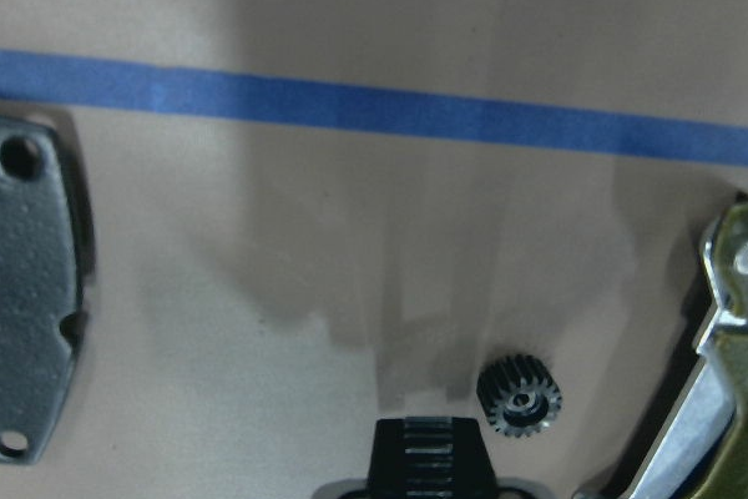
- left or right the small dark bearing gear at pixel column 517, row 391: right
